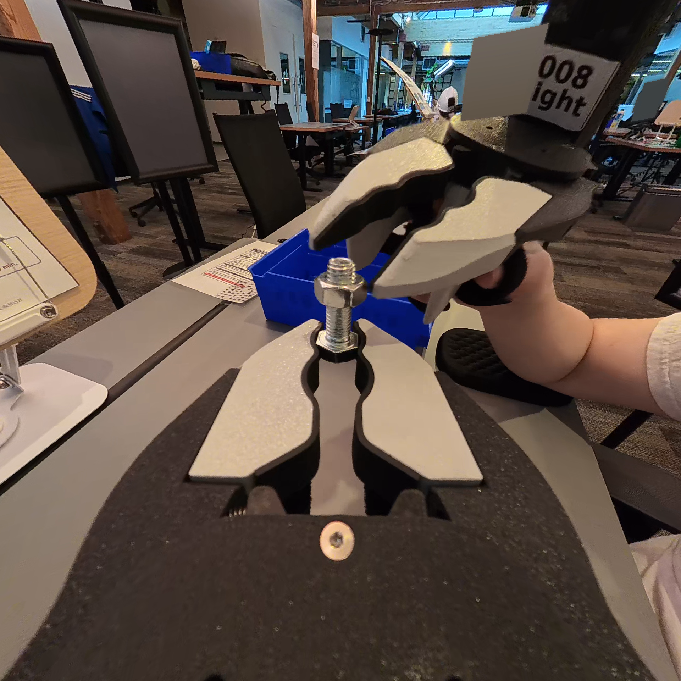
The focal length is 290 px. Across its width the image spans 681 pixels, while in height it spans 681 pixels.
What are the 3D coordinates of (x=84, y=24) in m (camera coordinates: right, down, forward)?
(-0.502, -0.620, 0.560)

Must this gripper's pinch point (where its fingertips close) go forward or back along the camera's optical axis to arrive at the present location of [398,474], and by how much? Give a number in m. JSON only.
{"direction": "back", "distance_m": 0.079}

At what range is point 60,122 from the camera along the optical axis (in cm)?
73.7

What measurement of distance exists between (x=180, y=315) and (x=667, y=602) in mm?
688

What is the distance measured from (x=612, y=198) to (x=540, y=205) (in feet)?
18.65

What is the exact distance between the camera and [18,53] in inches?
25.33

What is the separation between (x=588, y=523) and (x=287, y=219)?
4.488 ft

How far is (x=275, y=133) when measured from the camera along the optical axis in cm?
128.2

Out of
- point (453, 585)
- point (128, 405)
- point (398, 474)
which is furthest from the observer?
point (128, 405)

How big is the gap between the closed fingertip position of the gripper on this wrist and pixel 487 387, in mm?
328

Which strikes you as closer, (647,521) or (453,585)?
(453,585)

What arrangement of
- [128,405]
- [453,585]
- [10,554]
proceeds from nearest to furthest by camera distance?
[453,585], [10,554], [128,405]

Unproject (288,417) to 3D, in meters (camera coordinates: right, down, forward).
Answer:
(-0.014, 0.021, 0.077)

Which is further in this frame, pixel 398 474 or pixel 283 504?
pixel 283 504

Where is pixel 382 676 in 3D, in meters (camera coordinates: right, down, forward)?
(0.005, 0.043, 0.037)

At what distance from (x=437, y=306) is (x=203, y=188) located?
16.556ft

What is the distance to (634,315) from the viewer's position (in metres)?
1.87

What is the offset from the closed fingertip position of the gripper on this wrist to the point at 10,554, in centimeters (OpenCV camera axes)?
(-28.0, 19.0, 9.9)

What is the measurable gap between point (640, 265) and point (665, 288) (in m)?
2.73

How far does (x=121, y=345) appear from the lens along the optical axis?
1.482 ft

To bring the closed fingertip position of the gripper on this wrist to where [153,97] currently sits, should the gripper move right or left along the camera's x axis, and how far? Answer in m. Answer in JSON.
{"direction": "left", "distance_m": 0.449}

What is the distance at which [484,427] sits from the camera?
7.6 cm

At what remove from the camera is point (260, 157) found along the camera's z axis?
3.833 ft

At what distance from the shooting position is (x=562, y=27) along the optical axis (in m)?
0.13

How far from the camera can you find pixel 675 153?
9.724 ft

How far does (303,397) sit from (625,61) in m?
0.19

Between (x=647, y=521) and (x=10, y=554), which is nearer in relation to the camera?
(x=10, y=554)
